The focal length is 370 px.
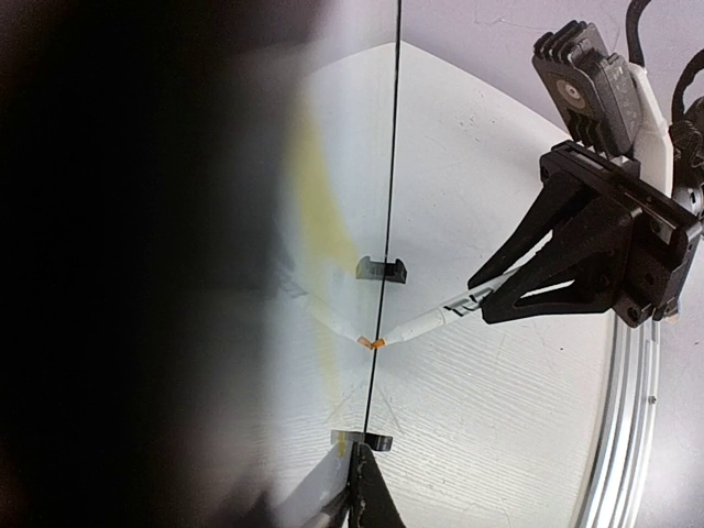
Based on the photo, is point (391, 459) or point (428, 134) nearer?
point (391, 459)

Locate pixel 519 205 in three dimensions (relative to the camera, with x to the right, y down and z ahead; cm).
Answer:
(22.3, -6.6, 43.4)

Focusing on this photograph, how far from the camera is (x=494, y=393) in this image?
32.2 cm

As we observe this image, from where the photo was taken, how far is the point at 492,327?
0.353 metres

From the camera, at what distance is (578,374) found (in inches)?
13.71

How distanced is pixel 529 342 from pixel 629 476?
22.0 centimetres

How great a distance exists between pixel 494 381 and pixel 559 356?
9.5 cm

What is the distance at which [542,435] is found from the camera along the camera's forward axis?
312mm

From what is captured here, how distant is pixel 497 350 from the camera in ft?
1.123

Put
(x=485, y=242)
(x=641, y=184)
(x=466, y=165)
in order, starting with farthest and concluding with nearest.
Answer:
(x=466, y=165) → (x=485, y=242) → (x=641, y=184)

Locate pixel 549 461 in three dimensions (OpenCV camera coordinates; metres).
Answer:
(0.208, 0.206, 0.300)

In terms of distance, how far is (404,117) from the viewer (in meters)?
0.456

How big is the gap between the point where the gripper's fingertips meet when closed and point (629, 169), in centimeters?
18.1

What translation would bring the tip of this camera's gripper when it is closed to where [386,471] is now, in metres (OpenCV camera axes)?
(0.036, 0.126, 0.182)

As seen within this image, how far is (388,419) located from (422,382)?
46 millimetres

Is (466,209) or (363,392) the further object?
(466,209)

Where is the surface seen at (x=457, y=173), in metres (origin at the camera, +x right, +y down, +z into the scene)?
(0.139, -0.102, 0.433)

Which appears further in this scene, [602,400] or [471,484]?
[602,400]

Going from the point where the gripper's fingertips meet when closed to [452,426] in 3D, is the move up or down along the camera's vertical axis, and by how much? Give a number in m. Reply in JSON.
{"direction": "down", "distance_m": 0.099}

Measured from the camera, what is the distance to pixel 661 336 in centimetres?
38.7

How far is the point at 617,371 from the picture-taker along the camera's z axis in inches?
13.92

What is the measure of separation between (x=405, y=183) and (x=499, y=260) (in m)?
0.250

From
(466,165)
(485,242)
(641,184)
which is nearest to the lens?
(641,184)

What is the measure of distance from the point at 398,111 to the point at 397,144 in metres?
0.062

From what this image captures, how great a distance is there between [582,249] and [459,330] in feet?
0.700

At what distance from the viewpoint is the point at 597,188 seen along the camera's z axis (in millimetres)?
148
